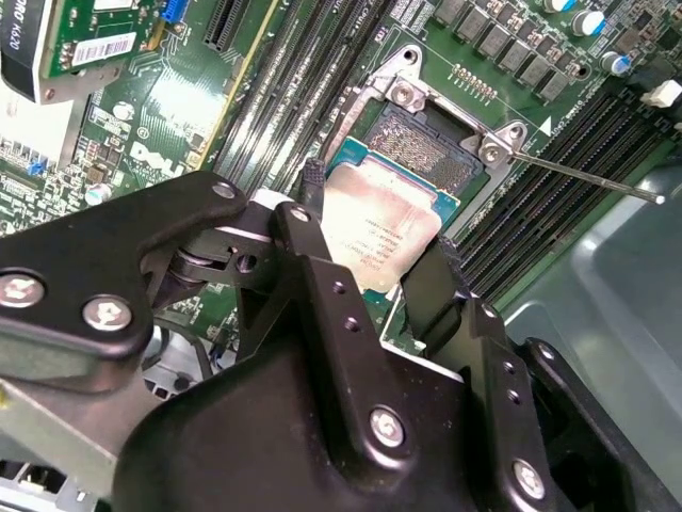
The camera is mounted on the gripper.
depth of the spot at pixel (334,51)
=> 16.6 centimeters
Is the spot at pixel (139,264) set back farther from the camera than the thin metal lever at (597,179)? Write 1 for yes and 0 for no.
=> 0
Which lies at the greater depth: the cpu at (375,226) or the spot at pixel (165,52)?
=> The spot at pixel (165,52)
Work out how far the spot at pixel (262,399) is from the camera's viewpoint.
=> 6.4 centimeters
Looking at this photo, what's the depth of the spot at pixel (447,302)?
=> 12.7 centimeters
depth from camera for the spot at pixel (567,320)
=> 19.2 centimeters
